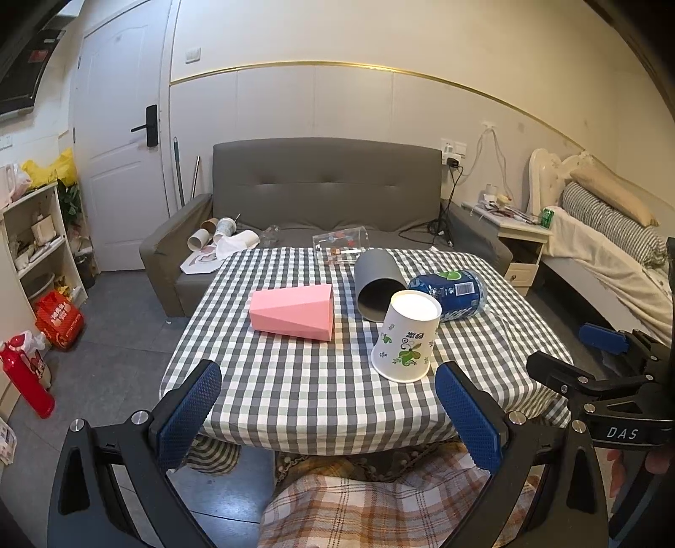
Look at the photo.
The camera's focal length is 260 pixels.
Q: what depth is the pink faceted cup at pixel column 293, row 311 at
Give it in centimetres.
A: 28.9 cm
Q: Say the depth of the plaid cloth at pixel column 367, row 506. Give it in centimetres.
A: 20.7 cm
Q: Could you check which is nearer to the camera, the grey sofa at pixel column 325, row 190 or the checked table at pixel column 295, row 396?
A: the checked table
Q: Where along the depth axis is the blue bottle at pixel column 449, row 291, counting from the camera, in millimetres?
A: 314 mm
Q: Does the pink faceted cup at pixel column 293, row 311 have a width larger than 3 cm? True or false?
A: true
